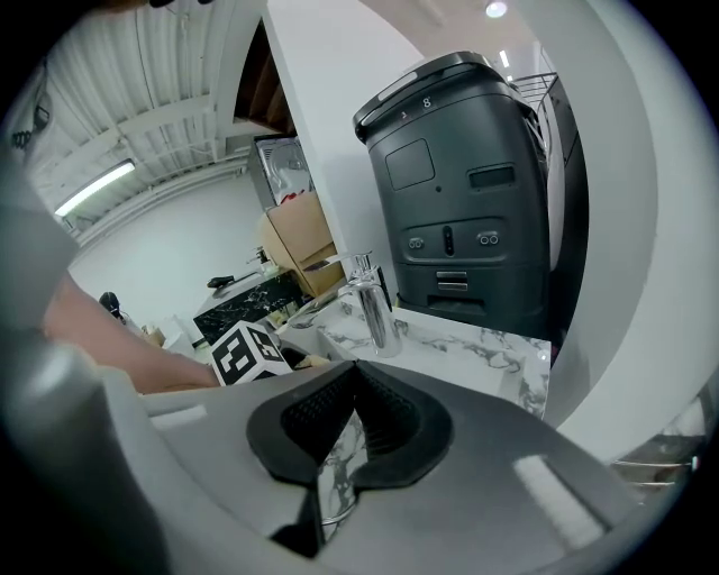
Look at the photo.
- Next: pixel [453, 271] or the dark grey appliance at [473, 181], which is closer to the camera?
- Looking at pixel [453, 271] and the dark grey appliance at [473, 181], what sits nearer the lens is the dark grey appliance at [473, 181].
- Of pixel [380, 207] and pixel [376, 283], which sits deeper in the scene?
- Measured from the camera, the farther of pixel [380, 207] and pixel [376, 283] is pixel [380, 207].
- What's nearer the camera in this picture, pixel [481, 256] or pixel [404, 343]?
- Looking at pixel [481, 256] and pixel [404, 343], the camera sits closer to pixel [404, 343].
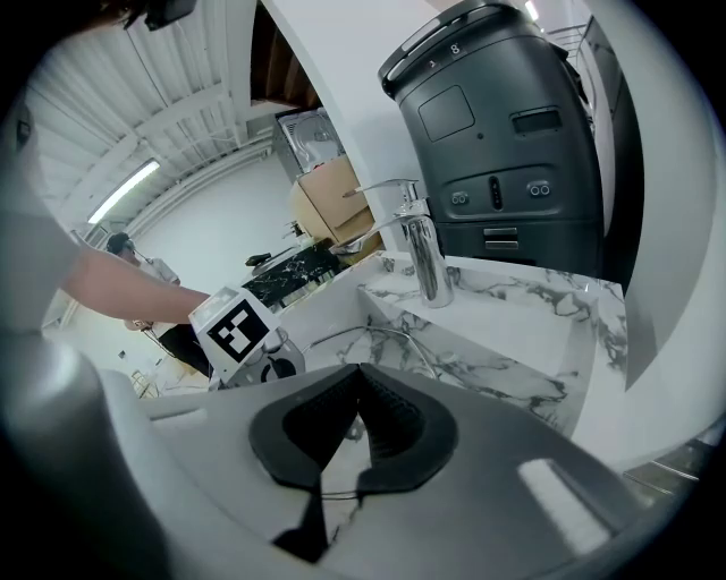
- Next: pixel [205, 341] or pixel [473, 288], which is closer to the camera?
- Looking at pixel [205, 341] and pixel [473, 288], what sits nearer the lens is pixel [205, 341].
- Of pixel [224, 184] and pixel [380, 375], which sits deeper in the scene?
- Measured from the camera, the farther of pixel [224, 184] and pixel [380, 375] is pixel [224, 184].
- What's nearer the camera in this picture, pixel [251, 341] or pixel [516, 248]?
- Looking at pixel [251, 341] and pixel [516, 248], the camera sits closer to pixel [251, 341].
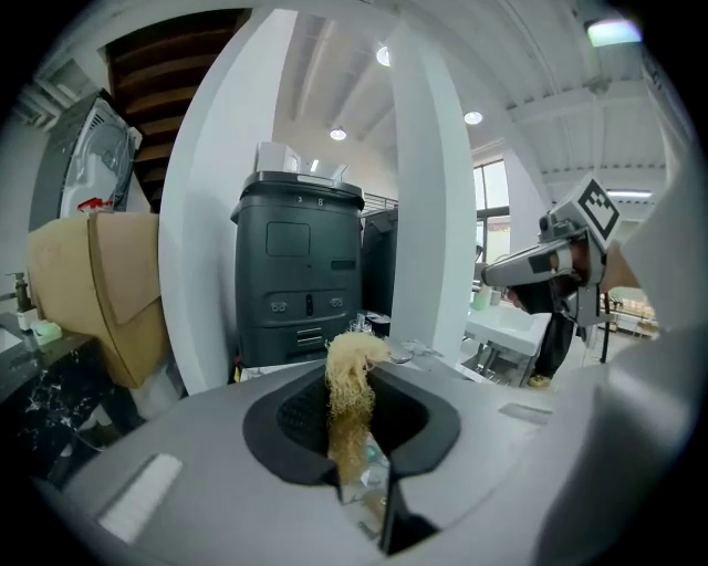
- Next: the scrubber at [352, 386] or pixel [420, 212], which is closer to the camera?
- Looking at the scrubber at [352, 386] and pixel [420, 212], what sits nearer the lens is the scrubber at [352, 386].
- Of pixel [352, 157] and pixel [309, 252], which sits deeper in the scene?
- Measured from the camera, the farther of pixel [352, 157] and pixel [309, 252] is pixel [352, 157].
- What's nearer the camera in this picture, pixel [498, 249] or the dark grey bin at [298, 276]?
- Looking at pixel [498, 249] and the dark grey bin at [298, 276], the camera sits closer to the dark grey bin at [298, 276].
